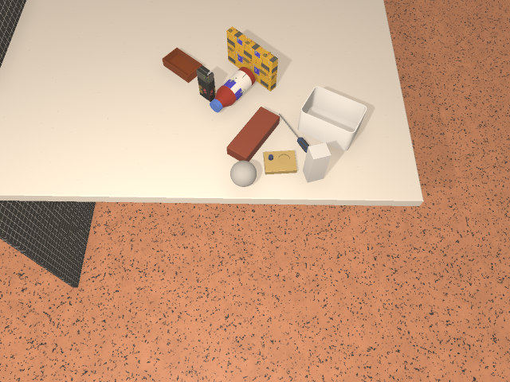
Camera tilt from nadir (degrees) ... 27
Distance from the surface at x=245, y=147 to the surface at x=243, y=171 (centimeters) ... 8.0
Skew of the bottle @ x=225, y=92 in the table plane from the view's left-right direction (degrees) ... 53
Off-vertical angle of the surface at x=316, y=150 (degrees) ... 90
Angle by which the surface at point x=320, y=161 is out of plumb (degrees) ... 1
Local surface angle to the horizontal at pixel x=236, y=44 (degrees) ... 90
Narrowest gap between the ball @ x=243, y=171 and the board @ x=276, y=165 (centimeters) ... 2.4
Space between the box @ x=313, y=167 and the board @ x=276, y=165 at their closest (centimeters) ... 1.4
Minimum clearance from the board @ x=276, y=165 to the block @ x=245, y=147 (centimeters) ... 1.6
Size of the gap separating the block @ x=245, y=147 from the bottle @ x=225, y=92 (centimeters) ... 6.1
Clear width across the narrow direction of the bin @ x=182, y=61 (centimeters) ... 4.9
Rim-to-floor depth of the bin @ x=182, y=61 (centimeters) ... 2.1
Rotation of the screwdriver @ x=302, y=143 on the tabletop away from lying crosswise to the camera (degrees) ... 58
